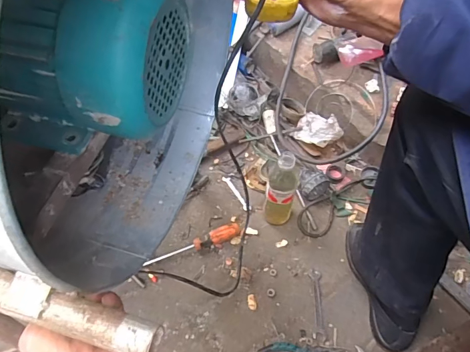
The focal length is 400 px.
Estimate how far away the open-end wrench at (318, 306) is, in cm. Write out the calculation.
Opposite edges: (314, 270), (320, 343)
True size parallel to the image plane ≈ 15.3 cm
Apparent size = √((320 − 314)² + (343 − 270)²) = 73 px
Depth = focal length × true size ÷ apparent size = 400 × 15.3 ÷ 73 = 83.8 cm
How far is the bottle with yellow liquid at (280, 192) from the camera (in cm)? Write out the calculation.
Opposite edges: (287, 151), (276, 225)
True size parallel to the image plane ≈ 16.1 cm
Apparent size = √((287 − 276)² + (225 − 151)²) = 75 px
Depth = focal length × true size ÷ apparent size = 400 × 16.1 ÷ 75 = 85.9 cm
